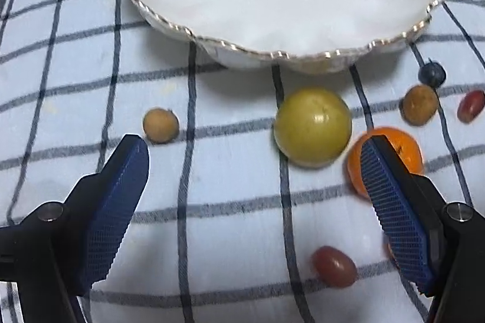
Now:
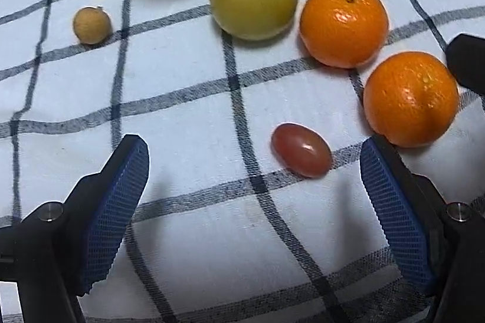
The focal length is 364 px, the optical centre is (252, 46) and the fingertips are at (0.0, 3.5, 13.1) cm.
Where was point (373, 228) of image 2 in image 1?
out of view
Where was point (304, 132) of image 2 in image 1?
[338, 254]
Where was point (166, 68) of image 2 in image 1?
[228, 177]
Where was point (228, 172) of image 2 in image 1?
[273, 274]
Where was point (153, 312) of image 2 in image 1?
out of view
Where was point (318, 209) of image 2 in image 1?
[340, 307]
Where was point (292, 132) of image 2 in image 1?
[329, 253]
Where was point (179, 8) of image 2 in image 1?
[242, 118]
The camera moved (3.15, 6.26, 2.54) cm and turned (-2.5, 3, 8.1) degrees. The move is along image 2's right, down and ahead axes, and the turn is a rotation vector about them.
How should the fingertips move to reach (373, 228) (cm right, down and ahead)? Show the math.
Match in image 1: out of view, so can't triangulate
Estimated depth: about 13.6 cm
Right of the camera: about 5.2 cm
Down from the camera: about 7.9 cm
Offset = (right, down, depth) - fingertips = (5.2, 7.9, 13.6) - (0.0, 3.5, 13.1) = (5.2, 4.4, 0.5) cm
Is that point where the fingertips would close? no
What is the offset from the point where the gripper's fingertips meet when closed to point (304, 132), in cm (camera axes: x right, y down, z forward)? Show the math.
Match in image 1: (338, 254)
Lens distortion: too large to triangulate
Estimated depth: about 15.3 cm
Right of the camera: about 2.2 cm
Down from the camera: about 3.8 cm
Offset = (right, down, depth) - fingertips = (2.2, 3.8, 15.3) - (0.0, 3.5, 13.1) = (2.2, 0.3, 2.2) cm
Is that point where the fingertips would close? no
